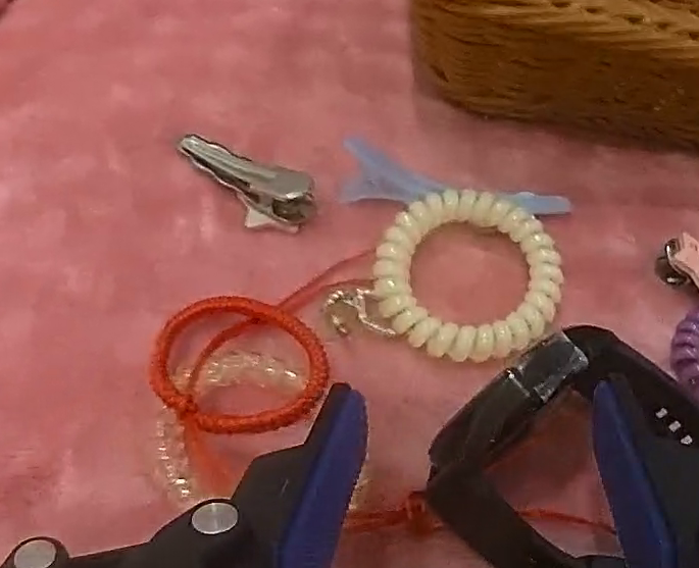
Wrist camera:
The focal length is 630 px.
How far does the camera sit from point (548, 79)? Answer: The camera's distance to point (548, 79) comes out to 20.3cm.
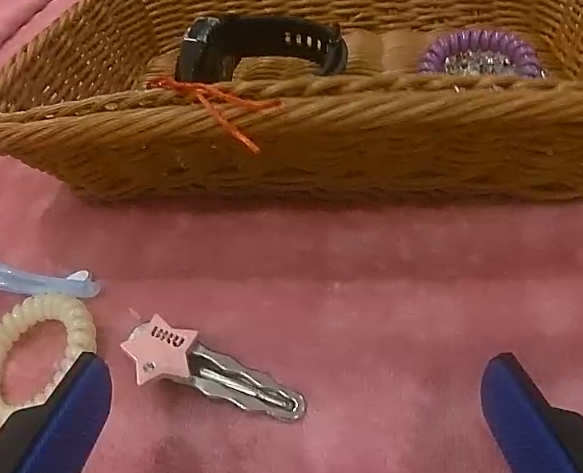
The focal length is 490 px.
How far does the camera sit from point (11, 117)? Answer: The camera's distance to point (11, 117) comes out to 15.3cm.
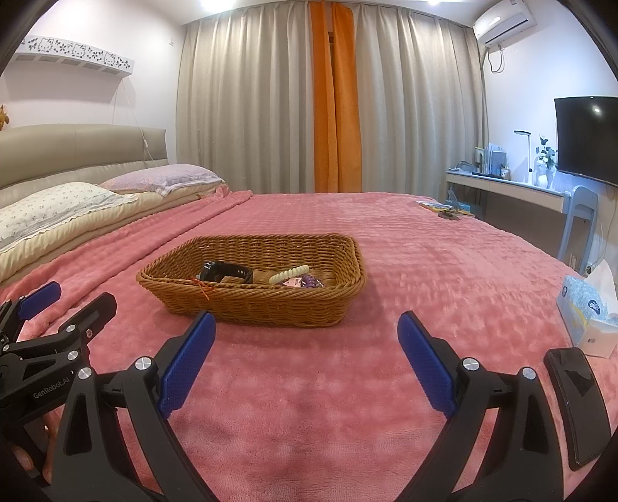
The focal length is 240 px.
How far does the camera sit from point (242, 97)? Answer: The camera's distance to point (242, 97) comes out to 179.4cm.
